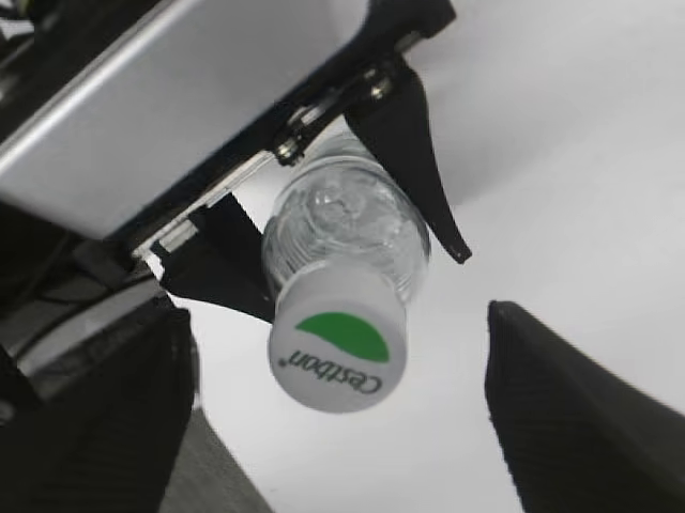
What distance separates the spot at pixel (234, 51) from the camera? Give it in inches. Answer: 3.1 in.
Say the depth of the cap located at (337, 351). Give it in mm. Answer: 109 mm.
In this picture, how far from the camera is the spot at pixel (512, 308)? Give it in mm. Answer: 112 mm.
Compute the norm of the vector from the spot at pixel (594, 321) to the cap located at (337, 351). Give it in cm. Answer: 23.7 cm.
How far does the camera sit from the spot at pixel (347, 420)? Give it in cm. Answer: 32.0 cm.
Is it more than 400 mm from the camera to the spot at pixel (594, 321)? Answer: No.
